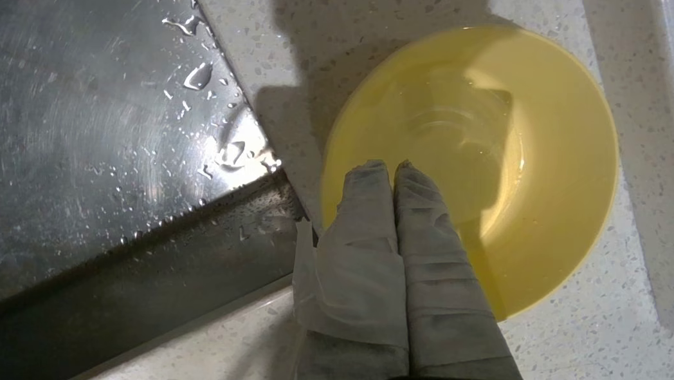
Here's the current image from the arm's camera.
Q1. Camera-to-sink floor at (96,131) range? Answer in cm. Roughly is fine.
A1. ~40 cm

Q2. How far does the surface at (601,189) lie from the point of view of this shot? Answer in cm. Roughly is fine.
A2. ~17 cm

Q3. distance camera the surface at (77,114)
Answer in cm. Roughly is fine.
A3. ~39 cm

